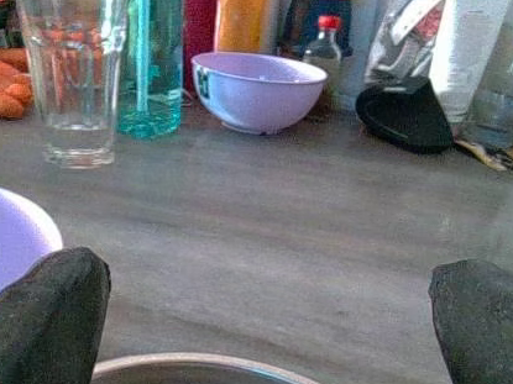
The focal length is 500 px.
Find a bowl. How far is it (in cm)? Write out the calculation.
Pixel: (257, 93)
Opposite edges: (196, 88), (316, 99)
Span in the image = sqrt((316 - 196)**2 + (99 - 88)**2) = 121 px
Actual span ~ 12.1 cm
Depth = focal length * actual span / span in the image = 500 * 12.1 / 121 = 50.0 cm
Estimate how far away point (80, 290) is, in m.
0.083
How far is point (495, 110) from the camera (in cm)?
55.5
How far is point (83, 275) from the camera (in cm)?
8.6
